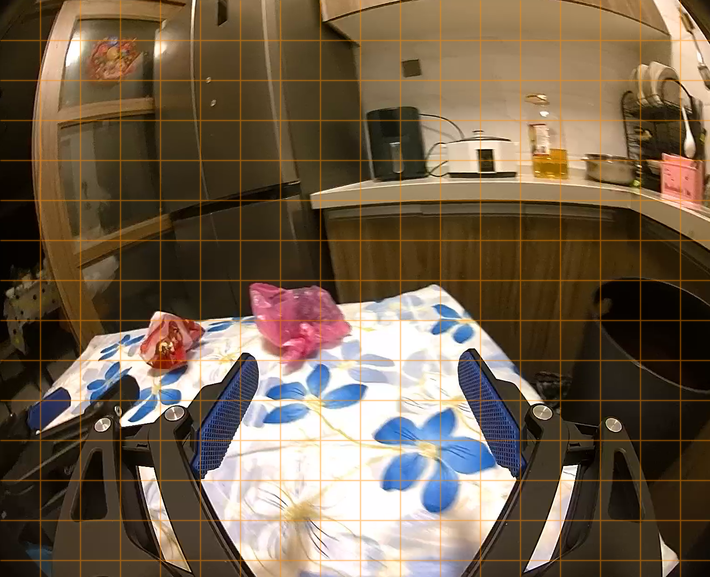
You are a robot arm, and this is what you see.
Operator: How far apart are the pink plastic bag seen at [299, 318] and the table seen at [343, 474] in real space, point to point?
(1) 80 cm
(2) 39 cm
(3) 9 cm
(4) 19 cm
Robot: 4
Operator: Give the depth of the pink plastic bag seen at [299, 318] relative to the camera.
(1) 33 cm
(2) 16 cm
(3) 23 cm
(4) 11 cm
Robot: 1
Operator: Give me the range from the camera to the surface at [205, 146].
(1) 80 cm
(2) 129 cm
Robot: 1
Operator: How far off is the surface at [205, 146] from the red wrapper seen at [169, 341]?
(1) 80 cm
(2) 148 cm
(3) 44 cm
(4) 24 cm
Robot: 1
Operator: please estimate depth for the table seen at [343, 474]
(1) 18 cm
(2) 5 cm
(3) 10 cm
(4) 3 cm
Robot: 1
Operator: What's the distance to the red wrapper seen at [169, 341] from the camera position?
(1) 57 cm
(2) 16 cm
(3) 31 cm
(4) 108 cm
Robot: 3
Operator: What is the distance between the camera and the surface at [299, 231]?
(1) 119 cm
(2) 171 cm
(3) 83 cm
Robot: 3
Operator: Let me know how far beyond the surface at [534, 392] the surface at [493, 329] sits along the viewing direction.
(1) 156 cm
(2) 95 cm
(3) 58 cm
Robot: 3
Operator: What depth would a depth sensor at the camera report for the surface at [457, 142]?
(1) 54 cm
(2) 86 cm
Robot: 2
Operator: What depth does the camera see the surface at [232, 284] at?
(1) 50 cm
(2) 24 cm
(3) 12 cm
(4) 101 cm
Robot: 4
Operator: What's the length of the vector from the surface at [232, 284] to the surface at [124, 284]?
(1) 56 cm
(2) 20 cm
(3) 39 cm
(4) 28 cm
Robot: 1
